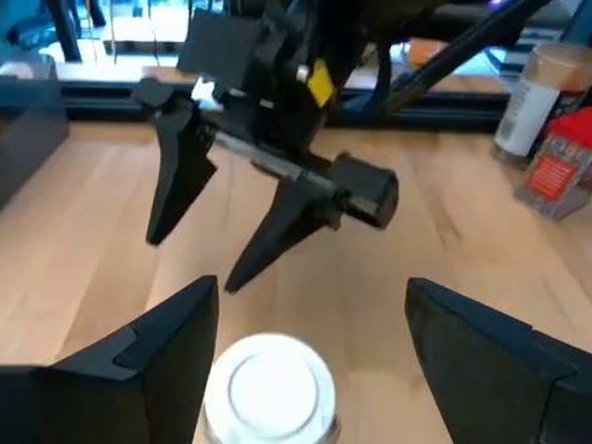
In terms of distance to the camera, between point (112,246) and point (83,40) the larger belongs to point (83,40).
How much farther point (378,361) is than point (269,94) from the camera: 2.2 in.
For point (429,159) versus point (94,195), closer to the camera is point (94,195).
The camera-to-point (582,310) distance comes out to 12.1 in.
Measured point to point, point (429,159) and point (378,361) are 10.1 in apart.
